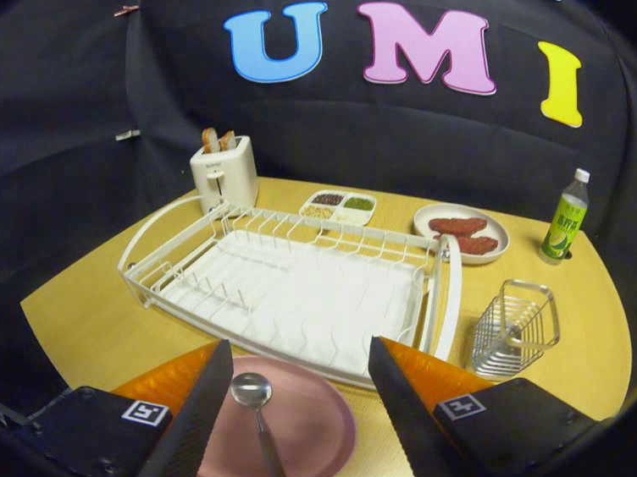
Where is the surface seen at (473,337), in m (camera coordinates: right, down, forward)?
(0.200, 0.144, 0.294)

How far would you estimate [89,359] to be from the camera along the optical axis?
0.256m

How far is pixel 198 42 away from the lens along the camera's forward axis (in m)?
0.595

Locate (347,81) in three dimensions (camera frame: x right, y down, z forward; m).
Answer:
(0.081, -0.456, 0.598)

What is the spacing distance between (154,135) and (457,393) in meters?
1.073

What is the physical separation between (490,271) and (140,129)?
1.110 meters

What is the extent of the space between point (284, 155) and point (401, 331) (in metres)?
0.651

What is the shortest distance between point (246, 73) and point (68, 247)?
0.882m

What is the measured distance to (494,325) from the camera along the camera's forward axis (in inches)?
9.08

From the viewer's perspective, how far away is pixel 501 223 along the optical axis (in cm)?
50.0

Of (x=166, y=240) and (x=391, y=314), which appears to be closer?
(x=391, y=314)

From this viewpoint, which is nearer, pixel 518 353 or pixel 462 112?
pixel 518 353

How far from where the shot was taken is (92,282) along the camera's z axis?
0.402m

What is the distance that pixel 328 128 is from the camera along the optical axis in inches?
27.21

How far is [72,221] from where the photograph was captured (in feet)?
2.175

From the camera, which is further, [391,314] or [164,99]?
[164,99]

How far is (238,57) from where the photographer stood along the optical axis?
0.614 meters
